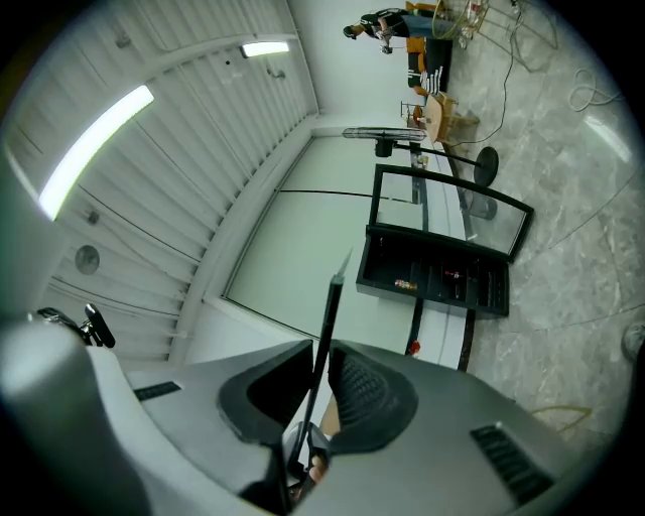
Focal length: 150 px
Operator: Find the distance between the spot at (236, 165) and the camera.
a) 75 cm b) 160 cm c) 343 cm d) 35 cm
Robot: b) 160 cm
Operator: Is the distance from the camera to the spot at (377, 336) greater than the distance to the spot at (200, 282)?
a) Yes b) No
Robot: b) No
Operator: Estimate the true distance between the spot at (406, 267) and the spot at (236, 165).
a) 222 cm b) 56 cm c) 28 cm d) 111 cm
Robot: a) 222 cm
